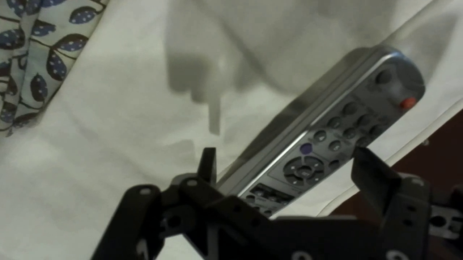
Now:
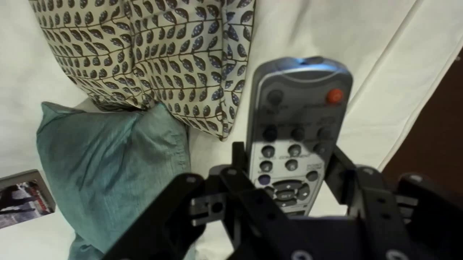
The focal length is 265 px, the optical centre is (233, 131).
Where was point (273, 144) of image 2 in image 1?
moved
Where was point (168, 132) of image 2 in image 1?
out of view
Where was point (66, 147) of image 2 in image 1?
out of view
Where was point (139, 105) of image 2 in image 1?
out of view
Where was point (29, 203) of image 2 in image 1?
out of view
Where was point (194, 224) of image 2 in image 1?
on the gripper
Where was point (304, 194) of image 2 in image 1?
moved
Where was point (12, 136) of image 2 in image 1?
out of view
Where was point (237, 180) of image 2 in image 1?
on the gripper
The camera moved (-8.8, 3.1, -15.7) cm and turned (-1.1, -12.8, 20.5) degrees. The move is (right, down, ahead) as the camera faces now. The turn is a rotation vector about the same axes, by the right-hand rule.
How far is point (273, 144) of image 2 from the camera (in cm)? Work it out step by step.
In image 1: it moved, so can't triangulate
Depth ≈ 14.0 cm
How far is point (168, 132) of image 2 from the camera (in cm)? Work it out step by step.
In image 1: out of view, so can't triangulate
Depth ≈ 44.6 cm
